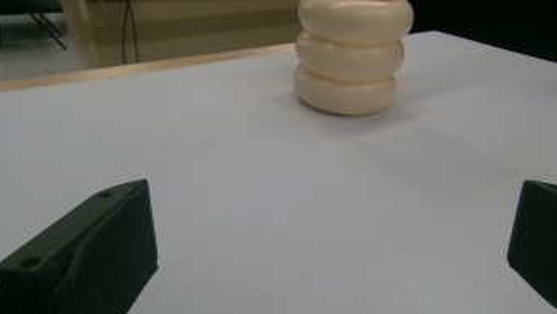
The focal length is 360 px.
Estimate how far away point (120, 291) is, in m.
0.08
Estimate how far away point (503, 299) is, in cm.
17.3
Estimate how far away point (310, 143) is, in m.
0.29
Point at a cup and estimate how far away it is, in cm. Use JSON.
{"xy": [353, 52], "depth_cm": 30.3}
